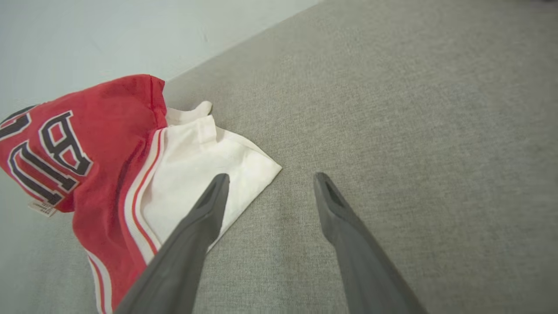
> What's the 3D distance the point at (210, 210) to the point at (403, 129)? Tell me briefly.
Straight line: 0.118 m.
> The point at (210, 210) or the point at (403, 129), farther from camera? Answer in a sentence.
It would be the point at (403, 129).
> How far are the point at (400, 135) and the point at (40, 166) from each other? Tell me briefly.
Just about 0.257 m.
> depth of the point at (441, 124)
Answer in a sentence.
The camera is 0.119 m from the point at (441, 124).
